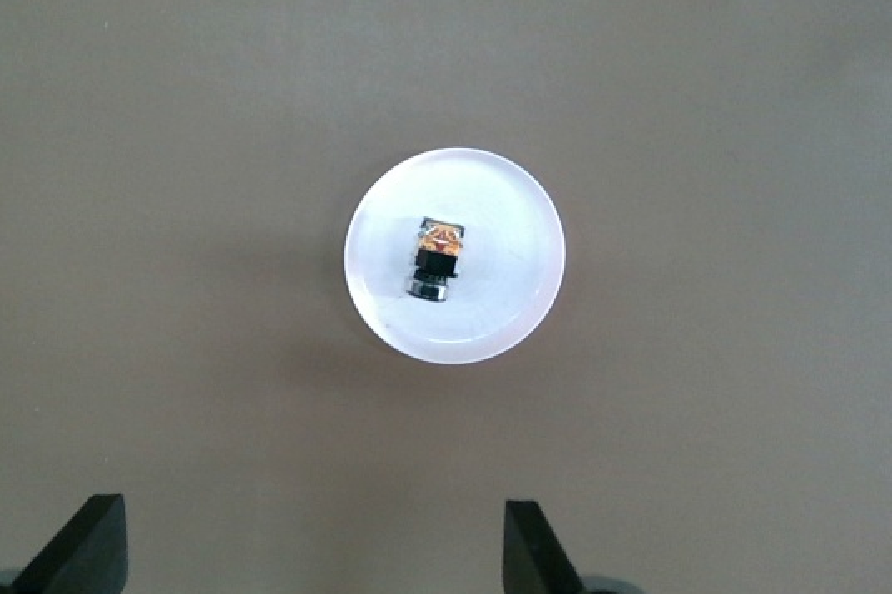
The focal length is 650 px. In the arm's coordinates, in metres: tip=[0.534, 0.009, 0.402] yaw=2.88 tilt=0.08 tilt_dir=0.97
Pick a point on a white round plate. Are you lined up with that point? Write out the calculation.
White round plate: pixel (513, 257)
Where the gripper would land: (358, 262)
Error right in the image ≈ 0.134 m
Error up in the image ≈ 0.003 m
Image right, in the arm's axes = (cos(yaw), sin(yaw)) = (cos(2.88), sin(2.88)) = (-0.966, 0.259)
Image up, in the arm's axes = (-sin(yaw), cos(yaw)) = (-0.259, -0.966)
Move = error right × image right + error up × image up = 0.134 × (-0.966, 0.259) + 0.003 × (-0.259, -0.966) = (-0.130, 0.032) m
Goal = tip + move = (0.534, 0.009) + (-0.130, 0.032) = (0.404, 0.041) m
Length of the move = √((-0.130)² + 0.032²) = 0.134 m
Lined up (within 0.02 m)? 0.134 ≥ 0.02, so no
